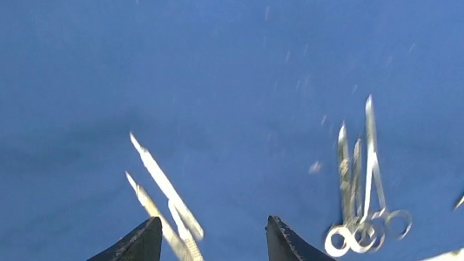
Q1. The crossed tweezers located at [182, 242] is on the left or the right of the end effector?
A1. Looks like left.

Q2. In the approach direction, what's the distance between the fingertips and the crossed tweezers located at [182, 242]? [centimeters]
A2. 9.3 cm from the fingertips.

